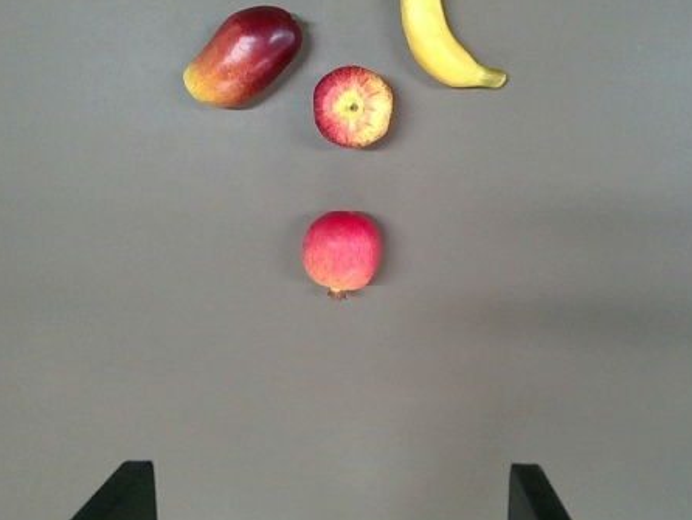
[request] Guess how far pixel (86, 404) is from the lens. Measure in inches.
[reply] 28.1in
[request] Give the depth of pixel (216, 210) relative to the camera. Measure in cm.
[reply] 64.2cm
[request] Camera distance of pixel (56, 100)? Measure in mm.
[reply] 638mm
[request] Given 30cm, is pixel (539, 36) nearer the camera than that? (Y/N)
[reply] N
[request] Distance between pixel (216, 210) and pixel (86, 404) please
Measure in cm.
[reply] 28.8cm
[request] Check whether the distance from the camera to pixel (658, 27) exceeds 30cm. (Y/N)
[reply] Y
